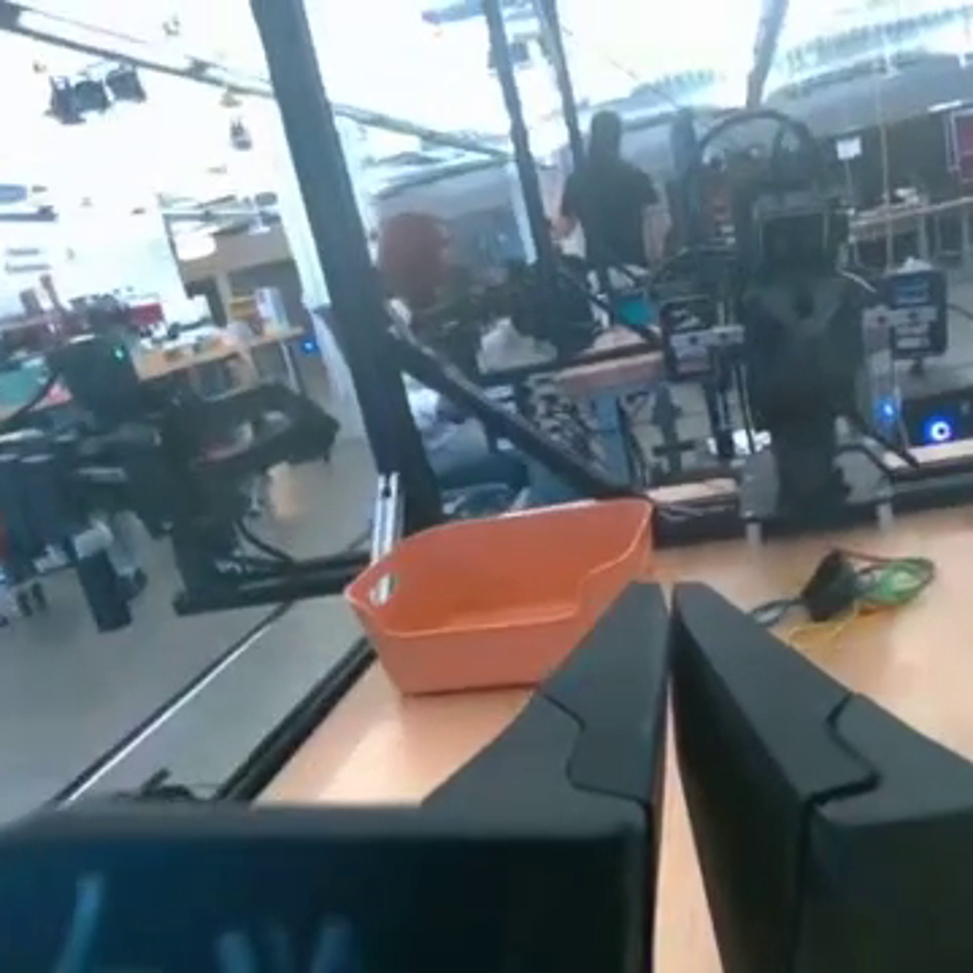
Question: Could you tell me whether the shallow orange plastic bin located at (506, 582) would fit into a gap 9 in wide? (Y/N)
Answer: Y

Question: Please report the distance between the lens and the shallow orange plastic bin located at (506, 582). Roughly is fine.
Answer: About 70 cm from the camera.

